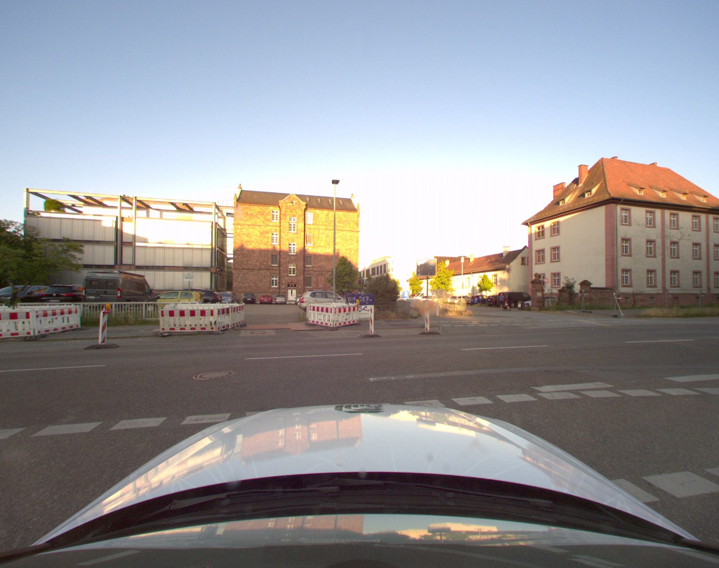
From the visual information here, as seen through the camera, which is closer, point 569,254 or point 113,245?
point 569,254

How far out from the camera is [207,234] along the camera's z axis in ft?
162

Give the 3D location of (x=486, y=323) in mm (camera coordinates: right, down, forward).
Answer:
(6868, 2143, 16200)

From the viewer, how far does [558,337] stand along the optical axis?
10881mm

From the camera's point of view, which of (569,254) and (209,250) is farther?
(209,250)

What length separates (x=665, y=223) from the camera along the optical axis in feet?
112

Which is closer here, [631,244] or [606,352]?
[606,352]

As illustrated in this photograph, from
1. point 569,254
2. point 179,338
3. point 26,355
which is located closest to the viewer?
point 26,355

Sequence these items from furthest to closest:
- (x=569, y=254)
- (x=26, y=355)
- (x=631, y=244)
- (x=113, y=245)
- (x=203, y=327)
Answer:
1. (x=113, y=245)
2. (x=569, y=254)
3. (x=631, y=244)
4. (x=203, y=327)
5. (x=26, y=355)

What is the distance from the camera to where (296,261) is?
52699 millimetres

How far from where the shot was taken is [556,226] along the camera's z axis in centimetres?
3919

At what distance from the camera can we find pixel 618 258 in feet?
105

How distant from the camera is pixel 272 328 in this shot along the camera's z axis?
43.4 ft

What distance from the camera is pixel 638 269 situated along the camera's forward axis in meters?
32.9

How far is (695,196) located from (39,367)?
196 feet

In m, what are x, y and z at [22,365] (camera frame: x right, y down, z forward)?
(-7.32, 1.75, 6.24)

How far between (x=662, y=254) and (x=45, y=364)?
163ft

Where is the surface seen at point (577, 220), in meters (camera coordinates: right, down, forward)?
(25.74, -7.41, 35.92)

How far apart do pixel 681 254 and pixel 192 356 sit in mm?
49809

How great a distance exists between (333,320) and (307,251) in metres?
41.3

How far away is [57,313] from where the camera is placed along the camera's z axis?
11.8m

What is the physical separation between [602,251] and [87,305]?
146 feet

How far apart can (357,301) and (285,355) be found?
8453mm
